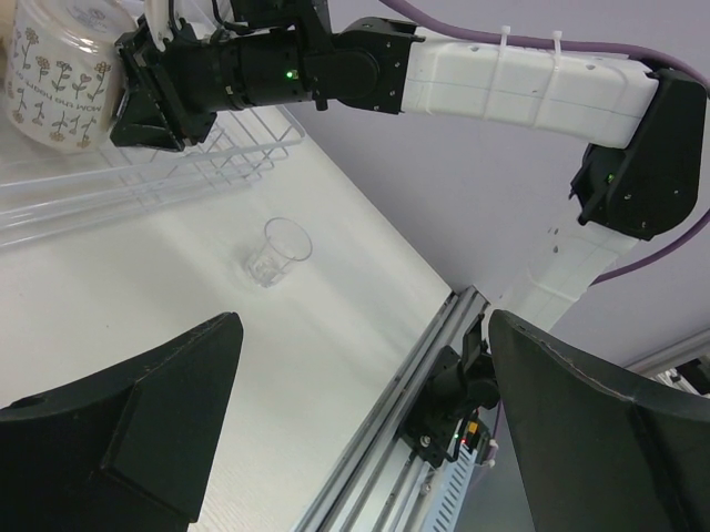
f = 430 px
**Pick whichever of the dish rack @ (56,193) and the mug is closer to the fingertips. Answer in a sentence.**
Of the two candidates, the dish rack @ (56,193) and the mug, the one nearest the TCP is the mug.

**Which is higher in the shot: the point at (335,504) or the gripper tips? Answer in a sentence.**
The gripper tips are higher in the shot.

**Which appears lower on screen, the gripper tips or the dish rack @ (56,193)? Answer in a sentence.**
The gripper tips are lower in the image.

